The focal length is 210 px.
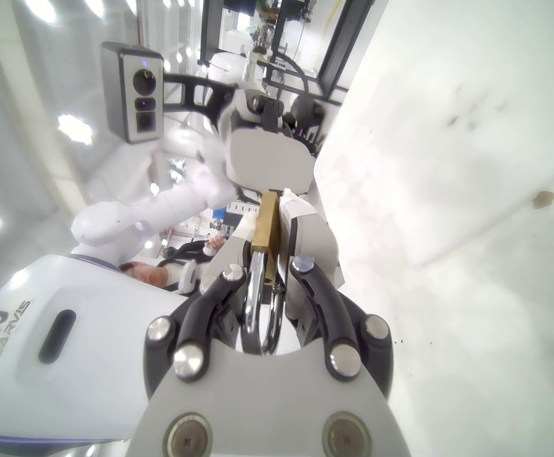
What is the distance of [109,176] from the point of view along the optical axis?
402.4 cm

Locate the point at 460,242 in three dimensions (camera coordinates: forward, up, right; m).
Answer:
(0.178, -0.020, 0.165)

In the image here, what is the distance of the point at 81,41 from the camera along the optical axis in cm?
289.7

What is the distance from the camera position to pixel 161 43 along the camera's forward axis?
434.8 centimetres

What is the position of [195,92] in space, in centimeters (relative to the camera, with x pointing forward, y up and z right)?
(21.9, 13.7, -8.5)

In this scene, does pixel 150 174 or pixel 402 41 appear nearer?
pixel 402 41

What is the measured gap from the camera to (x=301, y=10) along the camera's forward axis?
364.7cm

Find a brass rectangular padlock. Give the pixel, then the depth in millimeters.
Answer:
[265, 225], 101 millimeters

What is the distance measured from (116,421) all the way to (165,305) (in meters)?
0.16

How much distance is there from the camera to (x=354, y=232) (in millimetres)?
344

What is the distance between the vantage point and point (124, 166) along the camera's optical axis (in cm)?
427.1

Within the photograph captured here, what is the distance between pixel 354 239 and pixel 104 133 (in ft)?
17.23

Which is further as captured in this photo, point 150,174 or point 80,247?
point 150,174

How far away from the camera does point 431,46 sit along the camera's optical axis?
234 millimetres

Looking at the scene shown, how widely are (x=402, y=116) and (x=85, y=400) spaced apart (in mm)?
552

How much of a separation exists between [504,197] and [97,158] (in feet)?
17.57

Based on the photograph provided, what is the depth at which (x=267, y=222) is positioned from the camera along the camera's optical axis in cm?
10.2

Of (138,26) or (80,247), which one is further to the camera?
(138,26)
